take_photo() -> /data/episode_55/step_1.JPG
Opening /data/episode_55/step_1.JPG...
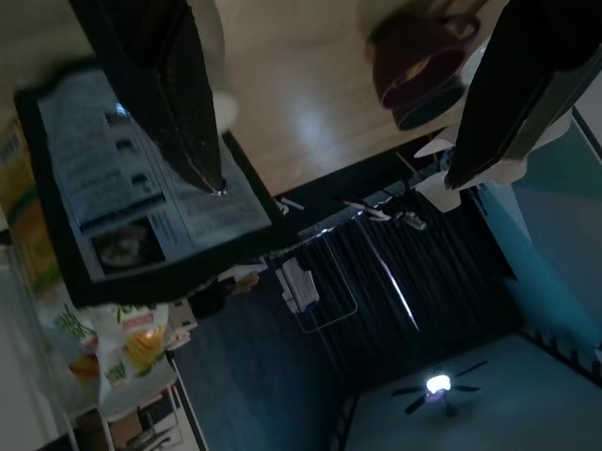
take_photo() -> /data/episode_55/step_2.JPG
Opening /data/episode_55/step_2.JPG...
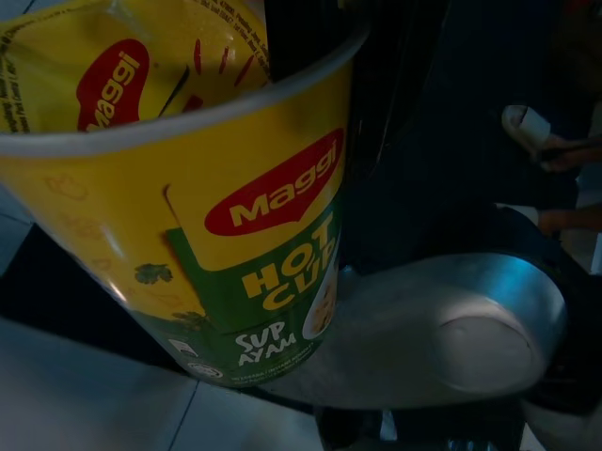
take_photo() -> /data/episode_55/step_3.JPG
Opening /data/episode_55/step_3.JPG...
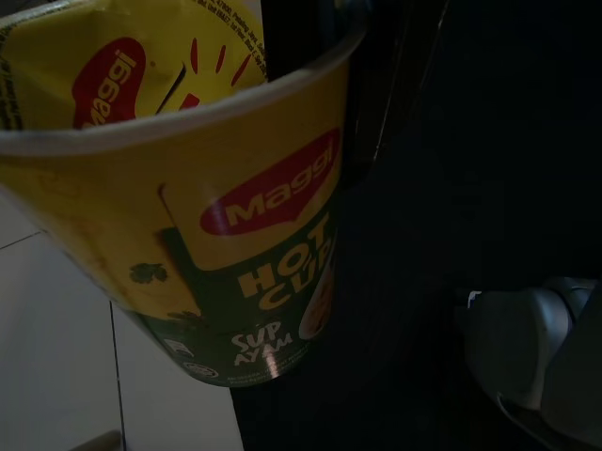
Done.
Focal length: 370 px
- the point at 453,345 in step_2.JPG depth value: 0.21 m
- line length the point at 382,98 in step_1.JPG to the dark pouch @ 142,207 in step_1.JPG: 0.30 m
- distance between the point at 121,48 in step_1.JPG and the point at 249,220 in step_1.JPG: 0.15 m
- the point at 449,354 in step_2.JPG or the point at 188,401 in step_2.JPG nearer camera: the point at 449,354 in step_2.JPG
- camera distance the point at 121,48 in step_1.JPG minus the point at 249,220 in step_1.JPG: -0.15 m
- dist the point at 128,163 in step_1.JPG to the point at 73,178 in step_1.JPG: 0.03 m
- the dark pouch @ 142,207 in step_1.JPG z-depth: 0.19 m
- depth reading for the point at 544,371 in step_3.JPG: 0.23 m
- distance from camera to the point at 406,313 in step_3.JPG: 0.46 m
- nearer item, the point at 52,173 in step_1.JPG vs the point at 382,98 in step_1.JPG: the point at 52,173 in step_1.JPG
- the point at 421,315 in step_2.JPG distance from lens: 0.21 m
